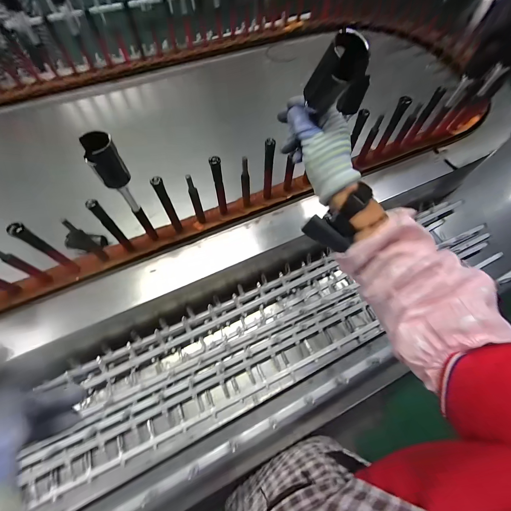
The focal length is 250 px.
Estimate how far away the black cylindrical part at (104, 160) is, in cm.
34.3
